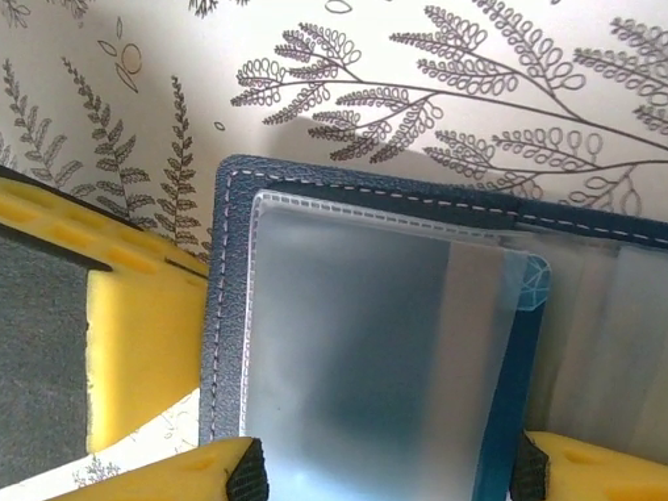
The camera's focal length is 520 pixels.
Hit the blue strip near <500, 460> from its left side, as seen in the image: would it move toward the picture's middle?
no

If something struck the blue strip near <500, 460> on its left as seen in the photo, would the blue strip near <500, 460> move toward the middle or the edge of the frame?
the edge

